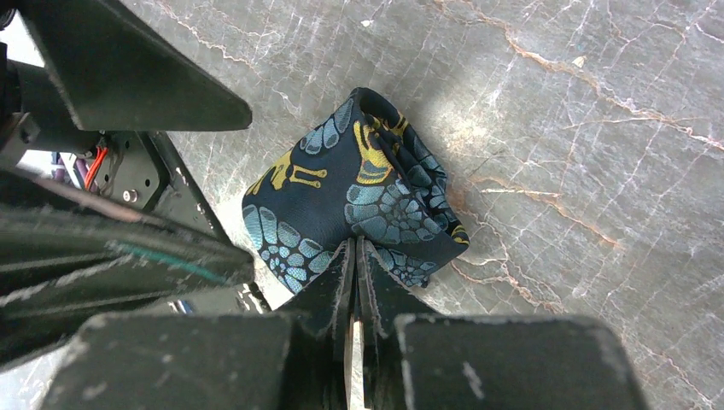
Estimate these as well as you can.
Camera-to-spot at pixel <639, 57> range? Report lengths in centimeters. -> About 14.2cm.
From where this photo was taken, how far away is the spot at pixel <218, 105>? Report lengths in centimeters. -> About 17.2cm.
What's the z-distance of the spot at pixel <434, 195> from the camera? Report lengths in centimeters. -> About 16.5cm.
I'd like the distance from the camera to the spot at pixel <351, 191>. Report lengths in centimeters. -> About 13.5cm.
